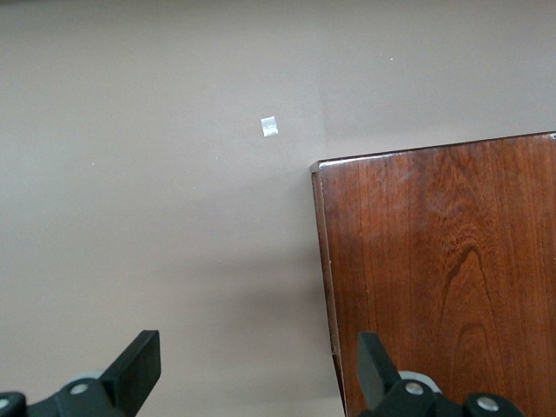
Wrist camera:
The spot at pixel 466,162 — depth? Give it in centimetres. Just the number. 35.9
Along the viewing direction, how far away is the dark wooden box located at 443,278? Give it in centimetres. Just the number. 37.2
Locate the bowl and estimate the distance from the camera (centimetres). bowl not visible
